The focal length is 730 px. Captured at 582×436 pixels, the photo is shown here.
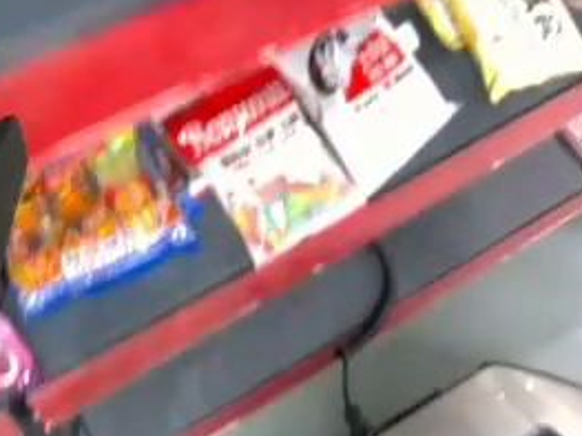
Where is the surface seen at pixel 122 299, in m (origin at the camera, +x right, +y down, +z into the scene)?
(-0.150, 0.072, 0.642)

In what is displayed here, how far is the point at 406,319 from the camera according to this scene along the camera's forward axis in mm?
1187

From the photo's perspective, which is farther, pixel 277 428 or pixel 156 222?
pixel 277 428

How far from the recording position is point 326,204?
2.288 feet

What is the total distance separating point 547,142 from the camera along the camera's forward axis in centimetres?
124.0

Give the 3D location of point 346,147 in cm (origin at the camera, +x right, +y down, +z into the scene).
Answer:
(5.3, -7.0, 71.1)

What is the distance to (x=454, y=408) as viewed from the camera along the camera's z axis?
951mm

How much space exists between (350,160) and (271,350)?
0.437 meters

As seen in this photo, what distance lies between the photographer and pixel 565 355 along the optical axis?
3.988 feet

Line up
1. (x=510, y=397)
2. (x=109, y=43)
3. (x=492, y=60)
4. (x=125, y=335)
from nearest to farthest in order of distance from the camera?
1. (x=109, y=43)
2. (x=125, y=335)
3. (x=492, y=60)
4. (x=510, y=397)

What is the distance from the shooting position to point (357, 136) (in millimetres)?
712

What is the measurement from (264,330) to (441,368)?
0.997ft

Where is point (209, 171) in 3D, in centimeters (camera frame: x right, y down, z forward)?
(-7.7, -4.3, 67.0)

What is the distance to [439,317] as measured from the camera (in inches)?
47.14

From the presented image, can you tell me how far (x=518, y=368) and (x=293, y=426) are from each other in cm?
34.6

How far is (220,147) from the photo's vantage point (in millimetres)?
671

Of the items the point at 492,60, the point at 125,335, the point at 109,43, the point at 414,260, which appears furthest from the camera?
the point at 414,260

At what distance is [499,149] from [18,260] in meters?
0.496

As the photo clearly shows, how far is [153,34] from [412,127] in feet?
1.607

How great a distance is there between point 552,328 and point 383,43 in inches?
27.41

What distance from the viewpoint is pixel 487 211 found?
46.56 inches

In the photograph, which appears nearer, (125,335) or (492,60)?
(125,335)
